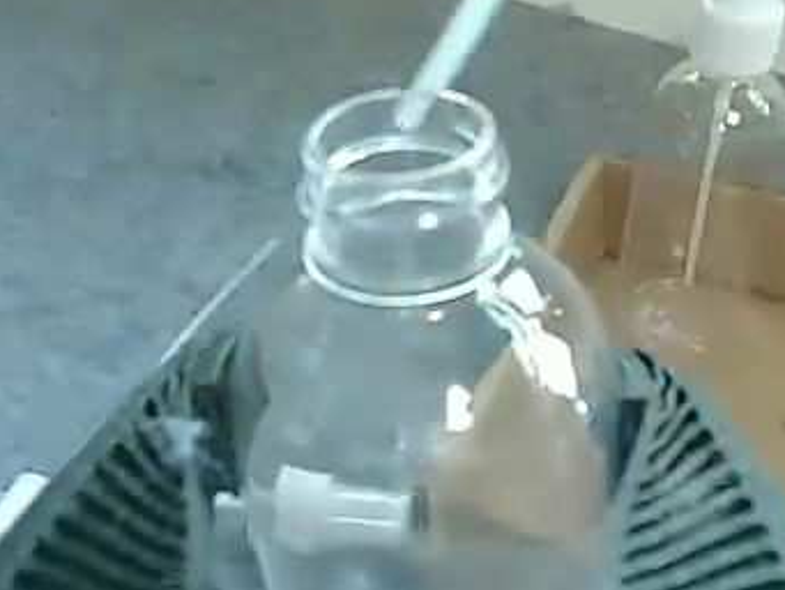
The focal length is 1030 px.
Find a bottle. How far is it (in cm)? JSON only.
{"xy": [433, 462], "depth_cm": 10.1}
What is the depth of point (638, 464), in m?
0.099
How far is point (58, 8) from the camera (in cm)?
51.5
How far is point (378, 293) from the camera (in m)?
0.095
